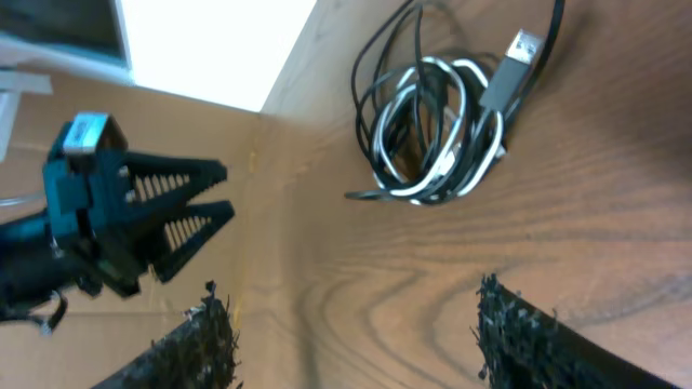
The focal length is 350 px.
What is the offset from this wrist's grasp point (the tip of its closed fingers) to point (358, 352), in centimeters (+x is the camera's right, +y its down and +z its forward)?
(1.5, 12.0, 24.4)

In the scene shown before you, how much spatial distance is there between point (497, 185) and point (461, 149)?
3.1 centimetres

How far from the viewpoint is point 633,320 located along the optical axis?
144mm

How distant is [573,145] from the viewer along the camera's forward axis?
0.176 metres

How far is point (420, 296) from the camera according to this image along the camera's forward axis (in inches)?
10.56

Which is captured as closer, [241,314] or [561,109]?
[561,109]

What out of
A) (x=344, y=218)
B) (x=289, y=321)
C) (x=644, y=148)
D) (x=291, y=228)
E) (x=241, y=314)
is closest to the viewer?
(x=644, y=148)

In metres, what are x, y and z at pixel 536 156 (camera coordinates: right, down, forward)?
(0.108, -0.021, 0.194)

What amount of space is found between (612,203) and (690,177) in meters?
0.028

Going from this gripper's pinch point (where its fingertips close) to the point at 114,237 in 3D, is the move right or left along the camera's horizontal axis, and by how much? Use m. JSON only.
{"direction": "left", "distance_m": 0.133}

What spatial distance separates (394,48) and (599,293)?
289 millimetres

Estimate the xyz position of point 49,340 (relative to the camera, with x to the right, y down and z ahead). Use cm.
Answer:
(-64.3, 32.4, 76.1)

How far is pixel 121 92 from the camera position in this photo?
0.941m

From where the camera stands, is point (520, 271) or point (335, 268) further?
point (335, 268)

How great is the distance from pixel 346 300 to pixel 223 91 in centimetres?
81.2

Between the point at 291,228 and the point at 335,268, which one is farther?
the point at 291,228

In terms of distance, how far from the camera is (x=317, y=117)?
1.813ft

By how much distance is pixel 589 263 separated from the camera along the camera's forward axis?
0.162 meters

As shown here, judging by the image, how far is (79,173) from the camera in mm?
214

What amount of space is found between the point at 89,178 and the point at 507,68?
24.4cm

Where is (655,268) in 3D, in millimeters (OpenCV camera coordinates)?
(126, 30, 139)

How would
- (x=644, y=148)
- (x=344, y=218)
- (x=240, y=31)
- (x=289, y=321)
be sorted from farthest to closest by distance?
(x=240, y=31) → (x=289, y=321) → (x=344, y=218) → (x=644, y=148)

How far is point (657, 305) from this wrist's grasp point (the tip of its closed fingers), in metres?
0.132

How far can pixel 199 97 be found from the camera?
1.024m

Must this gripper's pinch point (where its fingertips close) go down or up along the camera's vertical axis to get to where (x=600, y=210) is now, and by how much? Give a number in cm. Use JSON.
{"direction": "up", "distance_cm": 2.7}

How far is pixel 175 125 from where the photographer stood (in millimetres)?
980

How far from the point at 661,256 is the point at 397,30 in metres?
0.300
